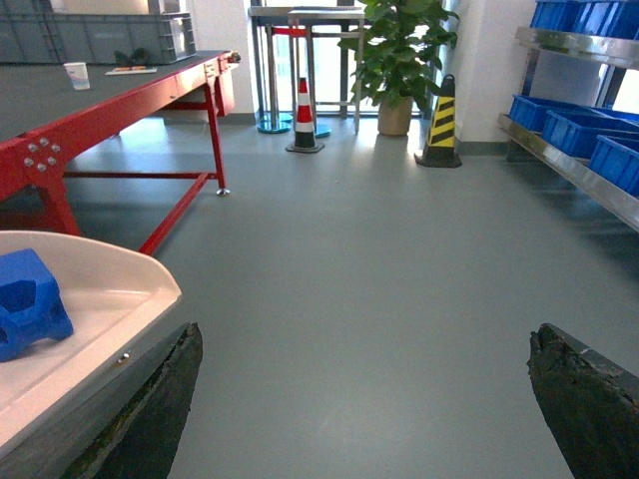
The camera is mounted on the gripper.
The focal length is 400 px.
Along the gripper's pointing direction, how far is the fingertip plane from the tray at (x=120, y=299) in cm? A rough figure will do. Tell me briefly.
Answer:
Looks like 17 centimeters.
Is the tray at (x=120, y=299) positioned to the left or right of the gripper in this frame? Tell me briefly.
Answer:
I'd say left.
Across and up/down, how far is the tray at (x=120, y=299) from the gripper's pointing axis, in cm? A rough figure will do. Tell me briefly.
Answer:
Go 17 centimeters left and 12 centimeters down.
